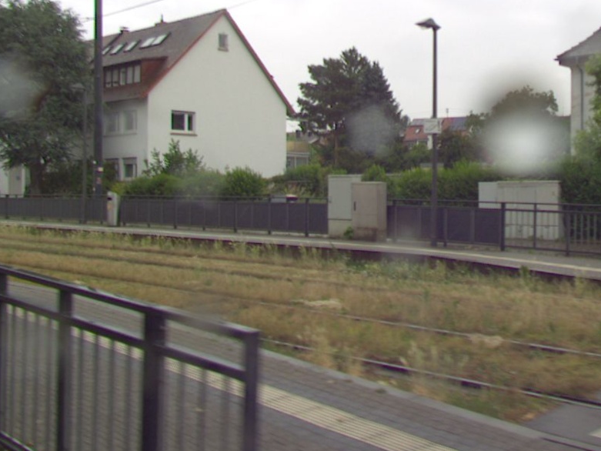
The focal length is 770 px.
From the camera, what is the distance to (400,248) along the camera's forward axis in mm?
16553

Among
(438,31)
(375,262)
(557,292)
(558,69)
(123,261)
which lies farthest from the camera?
(558,69)

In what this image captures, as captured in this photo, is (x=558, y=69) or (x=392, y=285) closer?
(x=392, y=285)

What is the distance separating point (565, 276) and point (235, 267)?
6.54m

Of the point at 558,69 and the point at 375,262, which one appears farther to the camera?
the point at 558,69

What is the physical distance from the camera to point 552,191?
20.1m

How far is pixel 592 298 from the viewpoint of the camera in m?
10.4

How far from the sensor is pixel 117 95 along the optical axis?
4829 centimetres

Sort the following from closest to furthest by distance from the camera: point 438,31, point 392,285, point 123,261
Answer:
point 392,285
point 438,31
point 123,261

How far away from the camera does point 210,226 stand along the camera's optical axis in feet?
71.3

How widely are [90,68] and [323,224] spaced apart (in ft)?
102

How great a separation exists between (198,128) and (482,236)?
34.7 m

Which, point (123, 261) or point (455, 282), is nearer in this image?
point (455, 282)

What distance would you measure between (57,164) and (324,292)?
37.2 metres

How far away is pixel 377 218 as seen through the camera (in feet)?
54.5

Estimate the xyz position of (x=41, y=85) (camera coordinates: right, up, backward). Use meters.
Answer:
(-14.05, 7.61, -44.24)

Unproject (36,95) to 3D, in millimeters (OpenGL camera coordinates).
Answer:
(-14156, 6988, -43647)

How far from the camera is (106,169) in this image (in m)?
47.0

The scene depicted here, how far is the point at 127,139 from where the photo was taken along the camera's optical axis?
4701 centimetres

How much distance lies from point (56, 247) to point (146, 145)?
24274 mm

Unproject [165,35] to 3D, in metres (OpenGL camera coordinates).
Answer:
(-8.92, 12.47, -52.51)

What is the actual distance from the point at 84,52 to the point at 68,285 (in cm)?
3475

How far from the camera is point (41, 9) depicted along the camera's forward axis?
47.8 meters
